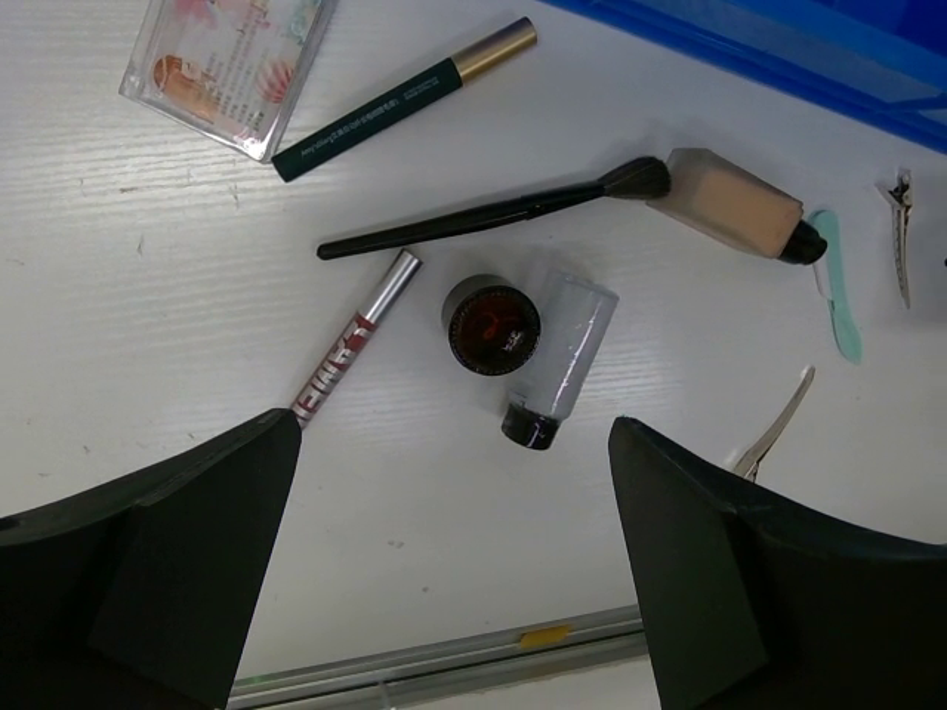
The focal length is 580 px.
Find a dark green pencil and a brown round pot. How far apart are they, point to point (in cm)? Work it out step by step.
Dark green pencil: at (400, 101), depth ~ 25.8 cm
Brown round pot: at (493, 326), depth ~ 28.0 cm
Difference across the image ~ 10.8 cm
Depth difference = 28.0 - 25.8 = 2.2 cm
Distance = sqrt(difference across the image**2 + depth difference**2) = sqrt(10.8**2 + 2.2**2) = 11.0 cm
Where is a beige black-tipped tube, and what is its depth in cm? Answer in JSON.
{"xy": [734, 207], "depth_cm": 28.4}
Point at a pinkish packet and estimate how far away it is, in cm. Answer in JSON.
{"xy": [230, 59], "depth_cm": 23.9}
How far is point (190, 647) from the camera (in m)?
0.097
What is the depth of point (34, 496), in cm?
29.9
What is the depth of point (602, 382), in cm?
33.6
